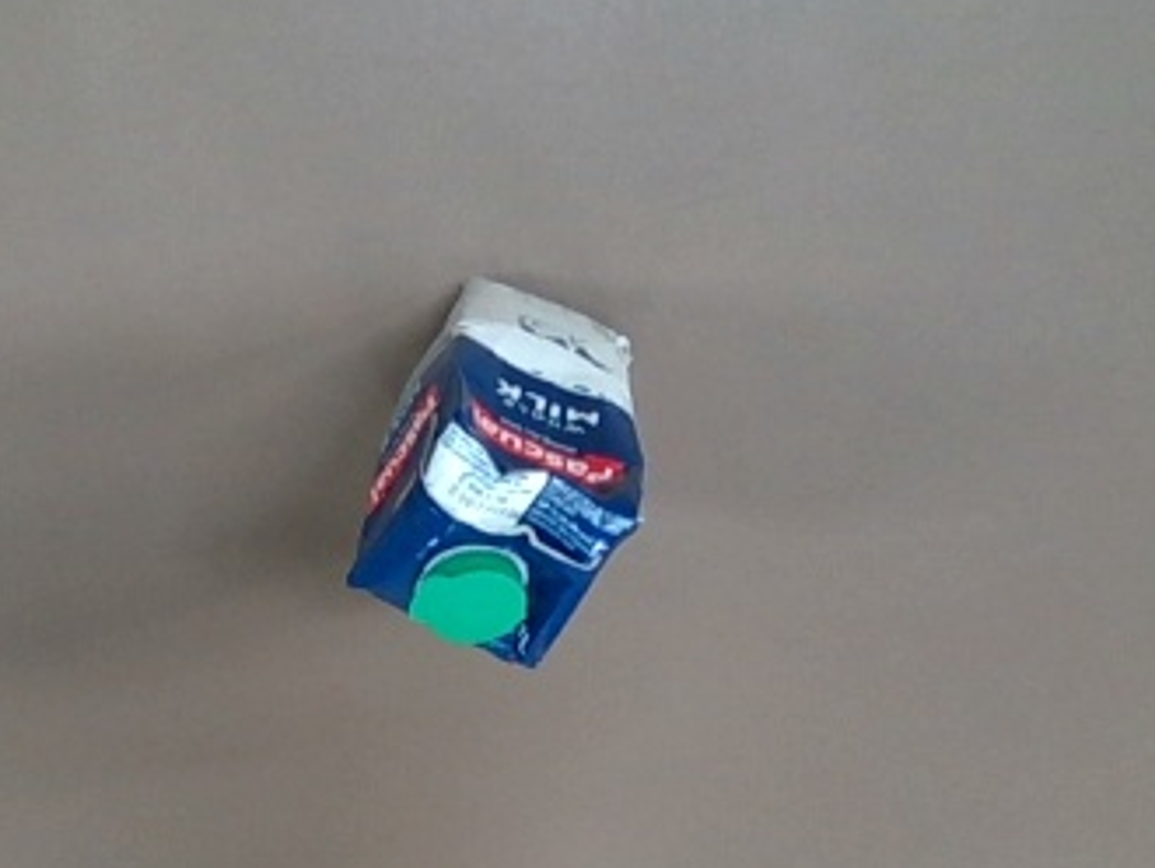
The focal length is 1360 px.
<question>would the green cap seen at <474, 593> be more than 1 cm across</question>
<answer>yes</answer>
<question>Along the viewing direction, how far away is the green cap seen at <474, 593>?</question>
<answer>roughly 40 cm</answer>
